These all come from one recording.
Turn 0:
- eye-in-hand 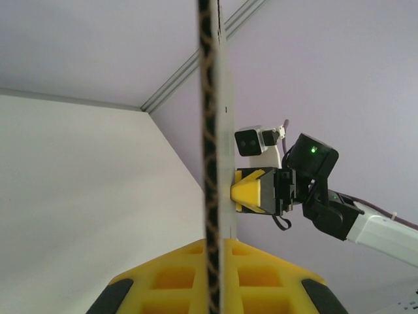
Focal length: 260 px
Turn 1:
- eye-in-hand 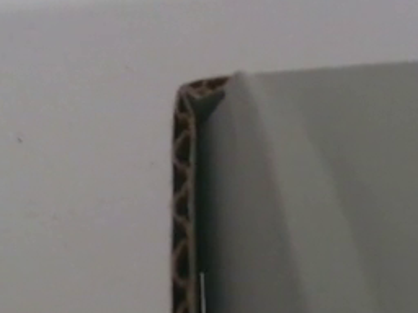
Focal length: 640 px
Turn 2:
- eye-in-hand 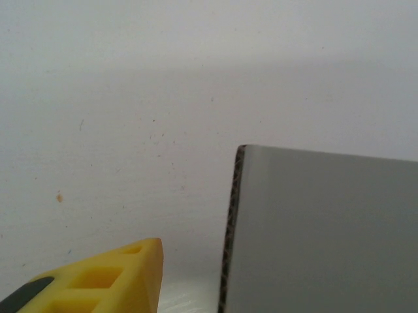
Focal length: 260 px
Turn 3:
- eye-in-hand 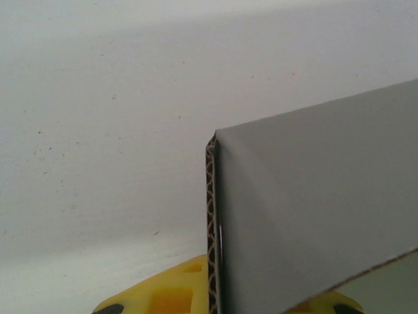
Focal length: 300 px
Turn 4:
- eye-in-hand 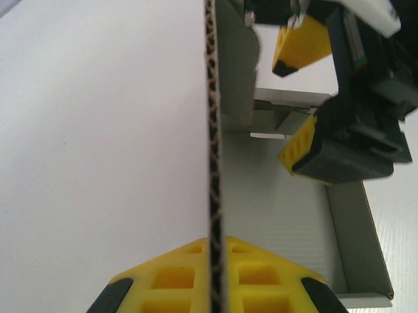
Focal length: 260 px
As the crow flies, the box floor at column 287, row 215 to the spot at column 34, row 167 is 0.248 metres.
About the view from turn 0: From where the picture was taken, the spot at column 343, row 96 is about 0.706 metres away.
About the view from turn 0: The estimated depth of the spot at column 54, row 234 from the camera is 0.368 metres.
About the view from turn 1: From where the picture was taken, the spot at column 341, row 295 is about 0.071 metres away.
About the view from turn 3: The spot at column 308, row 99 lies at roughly 0.171 metres from the camera.
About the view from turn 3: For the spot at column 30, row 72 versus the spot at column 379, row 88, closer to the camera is the spot at column 30, row 72.
